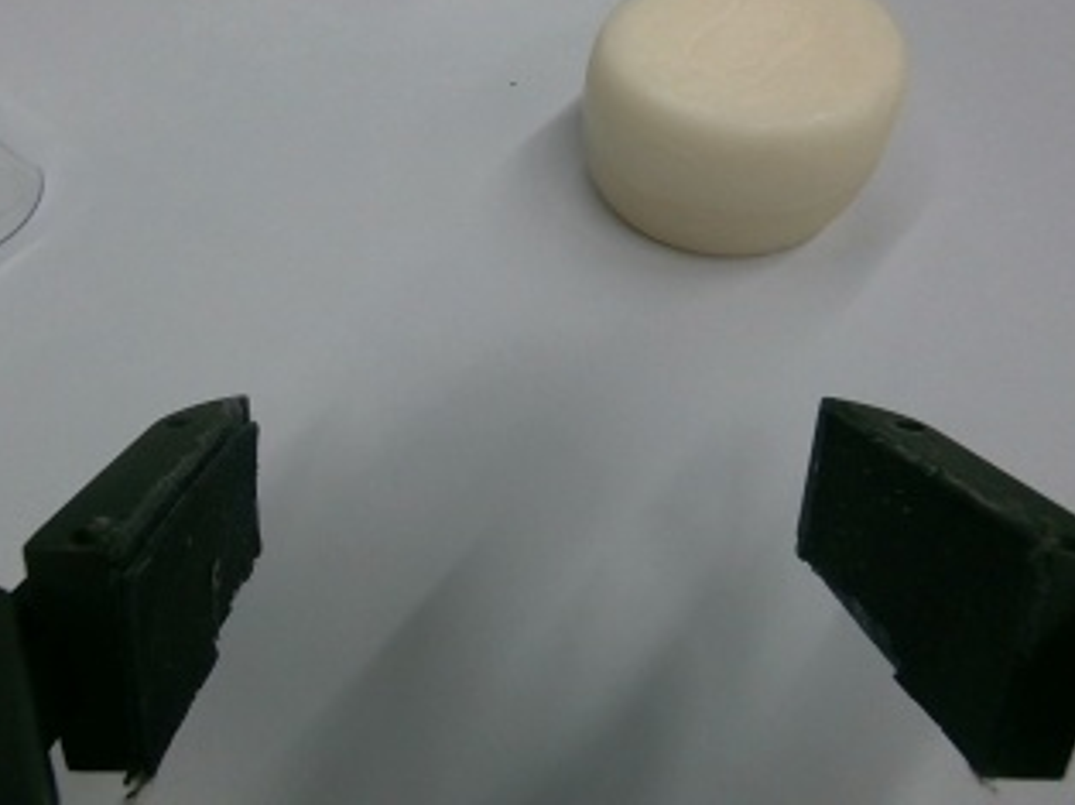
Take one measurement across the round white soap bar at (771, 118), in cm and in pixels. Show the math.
Actual size ≈ 6.0 cm
Endpoints: (583, 118), (891, 118)
Apparent size = 891 − 583 = 308 px
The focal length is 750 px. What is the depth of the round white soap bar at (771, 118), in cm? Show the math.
Depth = focal length × actual size ÷ apparent size = 750 × 6.0 ÷ 308 = 14.6 cm
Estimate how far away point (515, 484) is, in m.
0.149
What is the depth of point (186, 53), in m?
0.224
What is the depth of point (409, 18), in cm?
22.7
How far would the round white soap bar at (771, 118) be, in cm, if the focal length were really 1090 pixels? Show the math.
Depth = focal length × actual size ÷ apparent size = 1090 × 6.0 ÷ 308 = 21.2 cm
